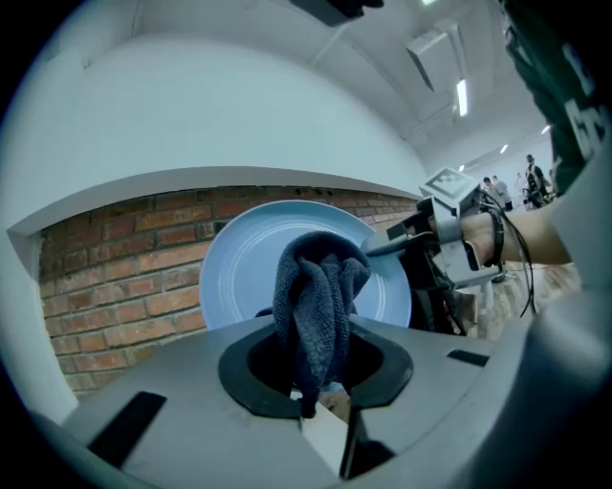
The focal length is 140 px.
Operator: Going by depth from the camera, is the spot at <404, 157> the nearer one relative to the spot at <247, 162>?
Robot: Nope
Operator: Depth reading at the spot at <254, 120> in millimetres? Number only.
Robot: 367
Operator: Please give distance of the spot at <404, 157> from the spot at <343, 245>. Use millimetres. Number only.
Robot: 2105
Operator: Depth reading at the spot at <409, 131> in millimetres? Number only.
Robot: 2079
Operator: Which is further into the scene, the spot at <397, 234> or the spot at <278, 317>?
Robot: spot at <397, 234>
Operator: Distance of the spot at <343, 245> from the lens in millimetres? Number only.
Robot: 99
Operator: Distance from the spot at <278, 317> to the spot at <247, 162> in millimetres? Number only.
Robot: 378
